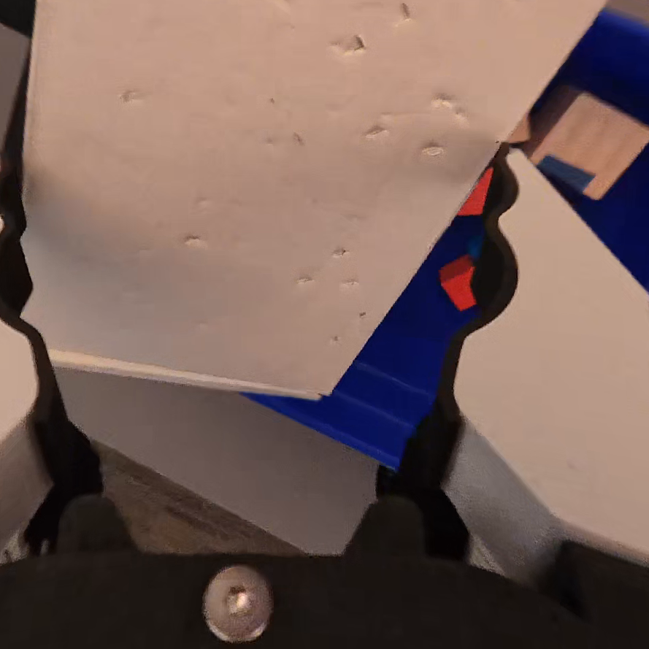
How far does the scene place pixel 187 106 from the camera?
11.6cm

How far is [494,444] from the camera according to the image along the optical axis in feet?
0.24

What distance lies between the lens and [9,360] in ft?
0.25

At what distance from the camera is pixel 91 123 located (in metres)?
0.11

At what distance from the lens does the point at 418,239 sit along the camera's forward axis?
152 millimetres

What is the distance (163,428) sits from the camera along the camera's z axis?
45.5 cm

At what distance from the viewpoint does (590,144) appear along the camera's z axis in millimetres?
276

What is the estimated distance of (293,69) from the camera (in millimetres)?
114

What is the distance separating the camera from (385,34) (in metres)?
0.11
